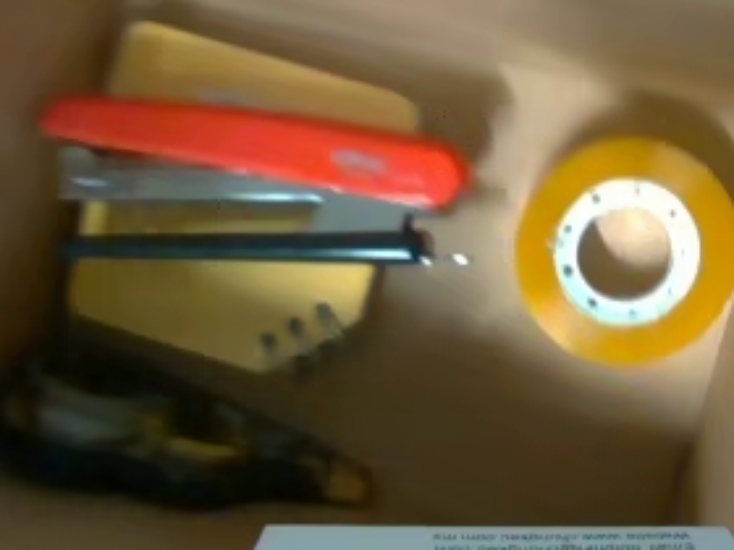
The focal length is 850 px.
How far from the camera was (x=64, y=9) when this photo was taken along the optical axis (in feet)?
0.725

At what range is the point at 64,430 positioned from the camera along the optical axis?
0.218m

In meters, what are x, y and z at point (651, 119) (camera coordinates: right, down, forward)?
(0.073, -0.040, 0.213)

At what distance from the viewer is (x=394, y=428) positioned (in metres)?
0.238

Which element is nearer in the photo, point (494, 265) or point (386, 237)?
point (386, 237)

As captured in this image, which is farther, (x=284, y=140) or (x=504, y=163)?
(x=504, y=163)

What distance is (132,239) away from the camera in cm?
22.9

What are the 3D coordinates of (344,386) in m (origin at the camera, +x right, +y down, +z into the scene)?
(-0.006, 0.031, 0.240)

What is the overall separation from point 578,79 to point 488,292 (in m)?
0.060

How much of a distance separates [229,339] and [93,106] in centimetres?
6.6

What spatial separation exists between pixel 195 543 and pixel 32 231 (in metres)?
0.090

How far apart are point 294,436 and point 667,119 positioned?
13.2cm

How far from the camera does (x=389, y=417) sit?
238 mm

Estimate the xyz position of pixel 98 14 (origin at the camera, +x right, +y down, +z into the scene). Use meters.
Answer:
(-0.068, -0.067, 0.234)

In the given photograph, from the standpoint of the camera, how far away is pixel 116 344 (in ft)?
0.802

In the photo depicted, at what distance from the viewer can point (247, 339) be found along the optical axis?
232mm

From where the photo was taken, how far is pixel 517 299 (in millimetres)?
226

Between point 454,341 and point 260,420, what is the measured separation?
0.191ft

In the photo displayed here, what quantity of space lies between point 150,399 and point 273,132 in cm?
8.0

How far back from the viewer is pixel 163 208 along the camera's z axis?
22.5 centimetres
